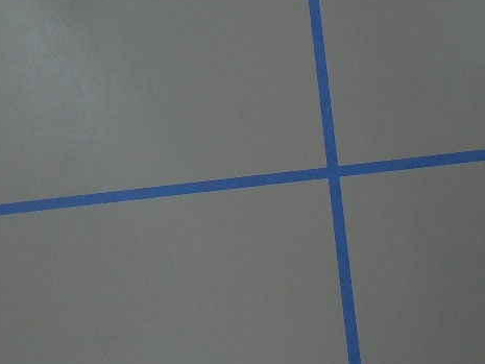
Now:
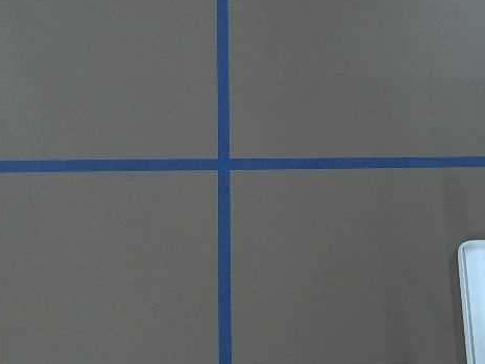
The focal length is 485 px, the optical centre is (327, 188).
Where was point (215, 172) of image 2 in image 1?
[326, 181]
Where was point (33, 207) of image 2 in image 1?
[169, 227]
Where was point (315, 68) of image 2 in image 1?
[412, 65]
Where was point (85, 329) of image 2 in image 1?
[225, 335]
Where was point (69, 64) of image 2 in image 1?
[183, 92]
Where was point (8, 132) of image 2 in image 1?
[140, 162]
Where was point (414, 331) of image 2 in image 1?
out of view
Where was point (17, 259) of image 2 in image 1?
[161, 275]
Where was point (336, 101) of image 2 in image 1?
[436, 97]
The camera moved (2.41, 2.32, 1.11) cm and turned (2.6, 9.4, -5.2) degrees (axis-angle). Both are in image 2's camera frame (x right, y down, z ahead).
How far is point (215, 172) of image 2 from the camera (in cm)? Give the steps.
Same point in image 1: (326, 181)
Lens distortion: small
Corrected for the turn = (326, 181) rotated by (-2.6, -9.4, 5.2) degrees = (245, 199)
Disparity in x = 245 - 215 = 30 px
Pixels from centre = 245 - 327 = -82 px
Depth = (focal length * move right - pixels from centre * move ahead) / disparity = (485 * 2.41 - (-82) * 1.11) / 30 = (1168.85 - (-91.02)) / 30 = 1259.87 / 30 = 42.0 cm
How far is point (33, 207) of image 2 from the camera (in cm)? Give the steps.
Same point in image 1: (169, 227)
Lens distortion: small
Corrected for the turn = (169, 227) rotated by (-2.6, -9.4, 5.2) degrees = (70, 233)
Disparity in x = 70 - 33 = 37 px
Pixels from centre = 70 - 327 = -257 px
Depth = (focal length * move right - pixels from centre * move ahead) / disparity = (485 * 2.41 - (-257) * 1.11) / 37 = (1168.85 - (-285.27)) / 37 = 1454.12 / 37 = 39.3 cm
